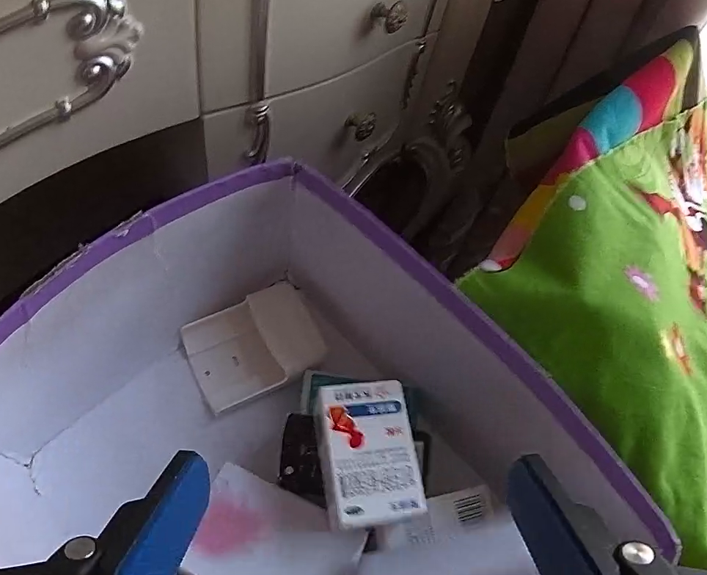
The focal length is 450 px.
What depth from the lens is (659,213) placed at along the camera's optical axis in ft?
0.85

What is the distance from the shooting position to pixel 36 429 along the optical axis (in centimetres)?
21.6

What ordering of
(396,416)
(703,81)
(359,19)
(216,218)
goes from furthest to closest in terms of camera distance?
(703,81) > (359,19) > (216,218) > (396,416)

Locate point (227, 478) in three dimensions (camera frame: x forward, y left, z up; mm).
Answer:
(217, 67, -99)

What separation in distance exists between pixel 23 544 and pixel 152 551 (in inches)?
6.71

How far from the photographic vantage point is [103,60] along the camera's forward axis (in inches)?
7.70

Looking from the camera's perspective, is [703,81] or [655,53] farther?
[703,81]

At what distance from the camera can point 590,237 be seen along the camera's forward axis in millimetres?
214

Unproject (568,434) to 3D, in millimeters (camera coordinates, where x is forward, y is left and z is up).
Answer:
(189, -102, -67)

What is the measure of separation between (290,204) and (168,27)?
12.9 cm

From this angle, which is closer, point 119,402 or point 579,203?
point 579,203

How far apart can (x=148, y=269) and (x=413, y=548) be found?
20.1 cm

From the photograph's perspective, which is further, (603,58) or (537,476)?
(603,58)

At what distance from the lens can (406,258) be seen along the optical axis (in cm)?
22.1

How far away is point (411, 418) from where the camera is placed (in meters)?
0.26

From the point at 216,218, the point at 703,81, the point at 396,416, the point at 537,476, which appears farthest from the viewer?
the point at 703,81

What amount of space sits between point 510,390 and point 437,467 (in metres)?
0.09

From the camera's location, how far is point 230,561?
7.49 inches

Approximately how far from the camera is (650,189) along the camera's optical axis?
0.894 feet

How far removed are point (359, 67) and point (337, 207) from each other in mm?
169

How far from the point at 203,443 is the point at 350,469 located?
0.11 metres

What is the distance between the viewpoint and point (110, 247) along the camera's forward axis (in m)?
0.20

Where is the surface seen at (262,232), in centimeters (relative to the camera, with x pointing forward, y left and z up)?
(26.9, 5.5, 3.4)
